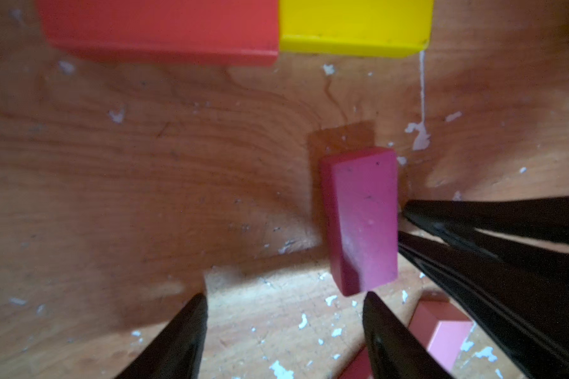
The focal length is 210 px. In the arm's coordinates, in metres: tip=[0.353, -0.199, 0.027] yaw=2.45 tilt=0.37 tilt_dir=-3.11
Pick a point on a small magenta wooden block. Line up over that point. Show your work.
Small magenta wooden block: at (361, 219)
Going straight down, the gripper lands at: (280, 289)
Offset right in the picture ≈ 0.030 m
Offset up in the picture ≈ 0.038 m
Picture right, in the arm's axes = (cos(yaw), sin(yaw)) = (cos(2.45), sin(2.45)) = (-0.770, 0.638)
Picture up, in the arm's axes = (-sin(yaw), cos(yaw)) = (-0.638, -0.770)
Move = offset right × picture right + offset up × picture up = 0.030 × (-0.770, 0.638) + 0.038 × (-0.638, -0.770) = (-0.047, -0.010) m
Goal = tip + move = (0.353, -0.199) + (-0.047, -0.010) = (0.306, -0.209) m
Length of the move = √((-0.047)² + (-0.010)²) = 0.048 m
Lined up to begin with (within 0.02 m)? 0.048 ≥ 0.02, so no
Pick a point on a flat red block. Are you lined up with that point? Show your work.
Flat red block: at (161, 28)
Going straight down, the gripper lands at: (280, 289)
Offset right in the picture ≈ -0.036 m
Offset up in the picture ≈ 0.097 m
Picture right, in the arm's axes = (cos(yaw), sin(yaw)) = (cos(2.45), sin(2.45)) = (-0.770, 0.638)
Picture up, in the arm's axes = (-sin(yaw), cos(yaw)) = (-0.638, -0.770)
Move = offset right × picture right + offset up × picture up = -0.036 × (-0.770, 0.638) + 0.097 × (-0.638, -0.770) = (-0.034, -0.098) m
Goal = tip + move = (0.353, -0.199) + (-0.034, -0.098) = (0.319, -0.297) m
Length of the move = √((-0.034)² + (-0.098)²) = 0.104 m
Lined up (within 0.02 m)? 0.104 ≥ 0.02, so no
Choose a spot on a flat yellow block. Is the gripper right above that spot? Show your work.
Flat yellow block: at (352, 25)
Going straight down, the gripper lands at: (280, 289)
Offset right in the picture ≈ 0.022 m
Offset up in the picture ≈ 0.102 m
Picture right, in the arm's axes = (cos(yaw), sin(yaw)) = (cos(2.45), sin(2.45)) = (-0.770, 0.638)
Picture up, in the arm's axes = (-sin(yaw), cos(yaw)) = (-0.638, -0.770)
Move = offset right × picture right + offset up × picture up = 0.022 × (-0.770, 0.638) + 0.102 × (-0.638, -0.770) = (-0.082, -0.065) m
Goal = tip + move = (0.353, -0.199) + (-0.082, -0.065) = (0.271, -0.264) m
Length of the move = √((-0.082)² + (-0.065)²) = 0.105 m
Lined up (within 0.02 m)? 0.105 ≥ 0.02, so no
